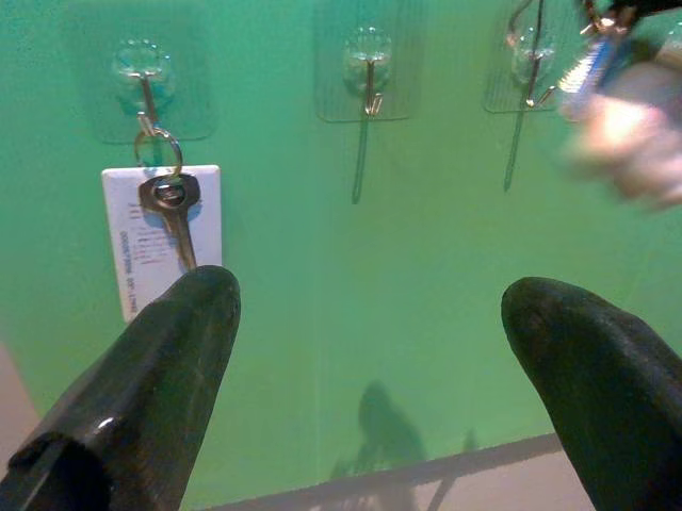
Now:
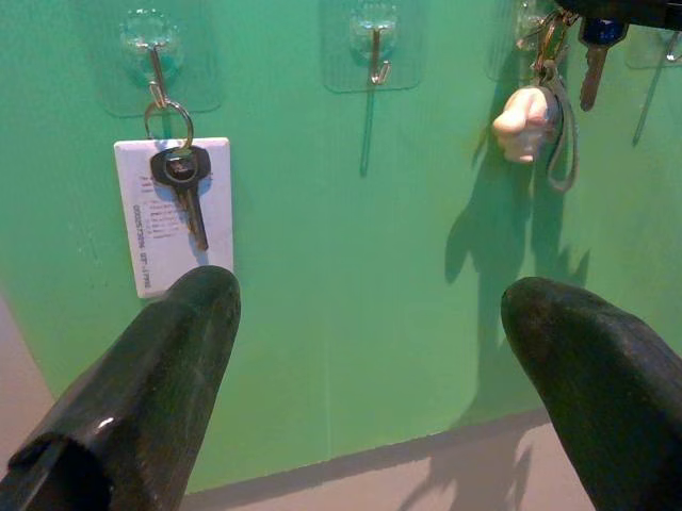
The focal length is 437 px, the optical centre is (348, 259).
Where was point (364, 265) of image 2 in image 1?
[356, 292]
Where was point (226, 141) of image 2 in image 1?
[217, 168]
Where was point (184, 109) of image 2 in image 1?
[174, 138]
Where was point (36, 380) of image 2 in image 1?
[22, 399]
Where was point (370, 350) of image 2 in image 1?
[361, 376]
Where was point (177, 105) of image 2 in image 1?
[166, 135]
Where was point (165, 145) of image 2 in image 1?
[154, 172]
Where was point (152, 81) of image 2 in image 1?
[142, 111]
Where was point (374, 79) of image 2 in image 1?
[368, 109]
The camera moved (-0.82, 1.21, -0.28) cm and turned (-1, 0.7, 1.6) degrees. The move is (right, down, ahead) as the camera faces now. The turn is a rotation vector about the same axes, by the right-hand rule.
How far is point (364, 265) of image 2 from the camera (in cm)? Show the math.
In image 1: (356, 292)
Lens distortion: small
Corrected for the turn = (356, 292) rotated by (1, -0.7, -1.6) degrees = (351, 284)
Shift in y = 284 - 265 = 19 px
Pixels from centre = 284 - 259 = 25 px
Depth = (focal length * move down - pixels from centre * move ahead) / shift = (437 * 1.21 - 25 * (-0.28)) / 19 = (528.77 - (-7)) / 19 = 535.77 / 19 = 28.2 cm
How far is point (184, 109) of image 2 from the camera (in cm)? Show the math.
In image 1: (174, 138)
Lens distortion: small
Corrected for the turn = (174, 138) rotated by (1, -0.7, -1.6) degrees = (163, 134)
Shift in y = 134 - 109 = 25 px
Pixels from centre = 134 - 259 = -125 px
Depth = (focal length * move down - pixels from centre * move ahead) / shift = (437 * 1.21 - (-125) * (-0.28)) / 25 = (528.77 - 35) / 25 = 493.77 / 25 = 19.8 cm
